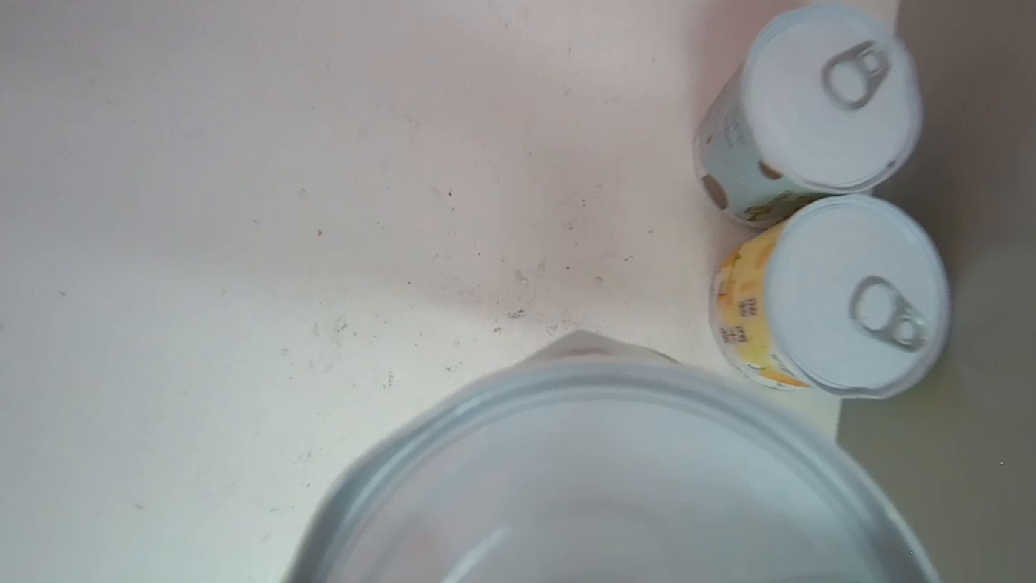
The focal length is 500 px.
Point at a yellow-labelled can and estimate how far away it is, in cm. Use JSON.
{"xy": [841, 292], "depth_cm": 19.3}
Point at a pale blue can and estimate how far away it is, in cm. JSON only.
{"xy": [818, 101], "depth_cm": 20.1}
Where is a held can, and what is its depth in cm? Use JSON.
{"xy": [611, 555], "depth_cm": 7.9}
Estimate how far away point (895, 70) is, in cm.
20.6
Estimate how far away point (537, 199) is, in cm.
24.6
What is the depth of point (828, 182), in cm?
19.9
